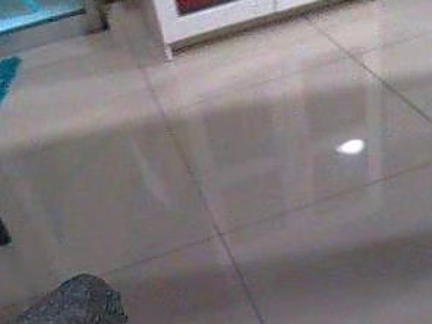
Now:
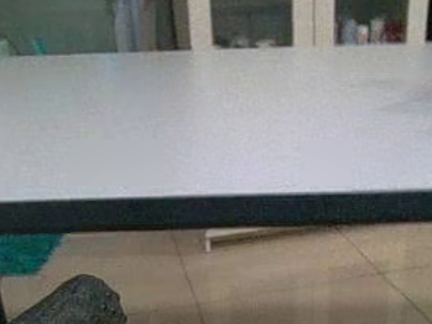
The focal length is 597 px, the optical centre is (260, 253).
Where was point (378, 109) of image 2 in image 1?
out of view
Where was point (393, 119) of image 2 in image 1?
out of view
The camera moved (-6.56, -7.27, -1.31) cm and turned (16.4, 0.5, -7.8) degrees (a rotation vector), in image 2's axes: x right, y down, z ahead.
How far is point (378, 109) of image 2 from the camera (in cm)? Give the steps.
Match in image 1: out of view, so can't triangulate
Depth ≈ 49.8 cm
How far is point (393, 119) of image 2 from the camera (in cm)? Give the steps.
Match in image 1: out of view, so can't triangulate
Depth ≈ 46.7 cm
